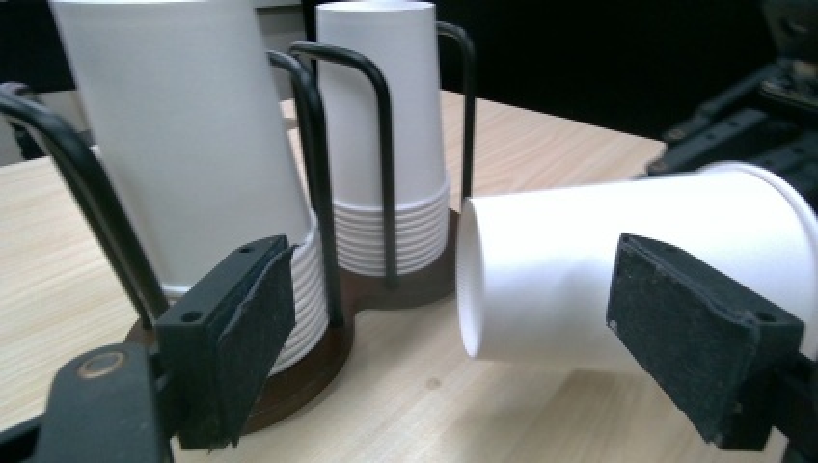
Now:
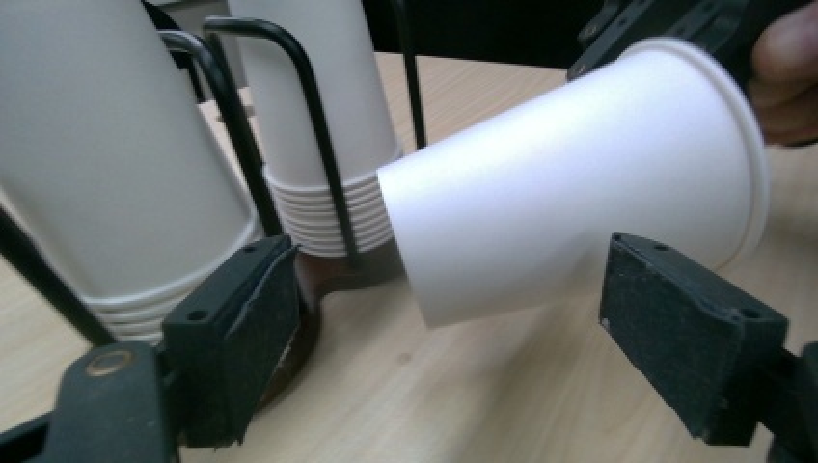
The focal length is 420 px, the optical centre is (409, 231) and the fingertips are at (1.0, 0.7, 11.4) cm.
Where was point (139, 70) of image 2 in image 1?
[247, 83]
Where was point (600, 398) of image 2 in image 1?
[625, 447]
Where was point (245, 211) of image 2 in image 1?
[308, 221]
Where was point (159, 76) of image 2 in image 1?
[259, 89]
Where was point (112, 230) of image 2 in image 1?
[198, 223]
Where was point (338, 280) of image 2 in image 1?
[374, 299]
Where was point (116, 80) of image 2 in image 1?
[227, 89]
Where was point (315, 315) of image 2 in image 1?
[349, 329]
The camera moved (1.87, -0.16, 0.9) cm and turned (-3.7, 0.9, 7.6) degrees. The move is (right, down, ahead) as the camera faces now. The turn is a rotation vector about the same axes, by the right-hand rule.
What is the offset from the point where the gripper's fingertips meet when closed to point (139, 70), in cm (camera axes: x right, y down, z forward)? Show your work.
Same point in image 1: (247, 83)
Lens distortion: small
Corrected for the turn = (247, 83) rotated by (3.7, -0.9, -7.6) degrees = (215, 75)
Shift in x = 215 − 139 = 76 px
Pixels from centre = 215 − 409 = -194 px
Depth = (focal length × move right − pixels from centre × move ahead) / shift = (420 × 1.87 − (-194) × 0.9) / 76 = (785.4 − (-174.6)) / 76 = 960 / 76 = 12.6 cm
Right of the camera = (x − centre x) × depth / focal length = (139 − 409) × 12.6 / 420 = -8.1 cm
Down from the camera = (y − centre y) × depth / focal length = (70 − 231) × 12.6 / 420 = -4.8 cm
Offset = (right, down, depth) − fingertips = (-8.1, -4.8, 12.6) − (1.0, 0.7, 11.4) = (-9.1, -5.5, 1.2) cm
If I closed now, would that point be between the fingertips? no
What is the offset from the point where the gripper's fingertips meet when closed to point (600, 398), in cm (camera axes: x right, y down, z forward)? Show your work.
Same point in image 1: (625, 447)
Lens distortion: small
Corrected for the turn = (625, 447) rotated by (3.7, -0.9, -7.6) degrees = (635, 384)
Shift in x = 635 − 600 = 35 px
Pixels from centre = 635 − 409 = 226 px
Depth = (focal length × move right − pixels from centre × move ahead) / shift = (420 × 1.87 − 226 × 0.9) / 35 = (785.4 − 203.4) / 35 = 582 / 35 = 16.6 cm
Right of the camera = (x − centre x) × depth / focal length = (600 − 409) × 16.6 / 420 = 7.5 cm
Down from the camera = (y − centre y) × depth / focal length = (398 − 231) × 16.6 / 420 = 6.6 cm
Offset = (right, down, depth) − fingertips = (7.5, 6.6, 16.6) − (1.0, 0.7, 11.4) = (6.5, 5.9, 5.2) cm
If I closed now, would that point be between the fingertips? no
